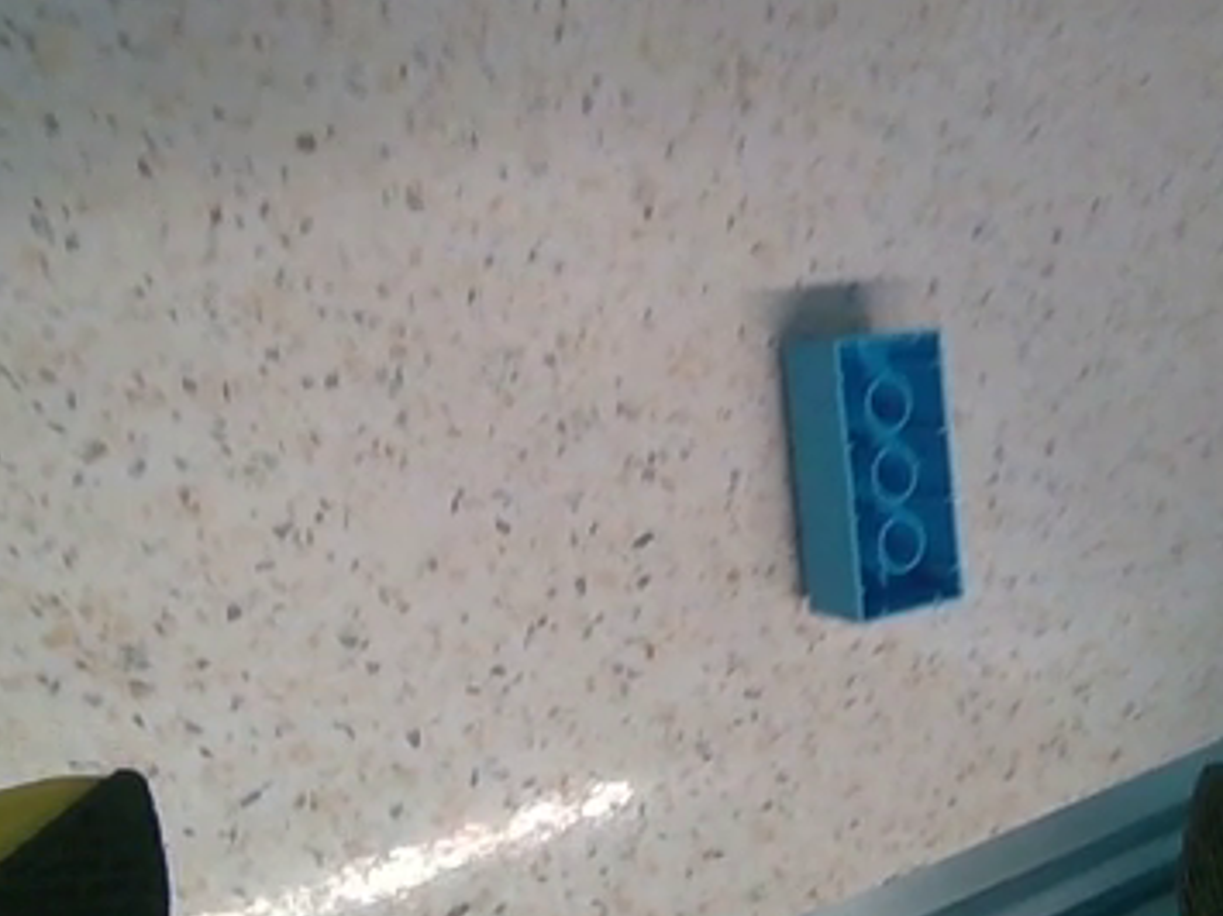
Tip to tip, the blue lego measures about 6.4 cm.
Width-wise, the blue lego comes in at 3.7 cm.
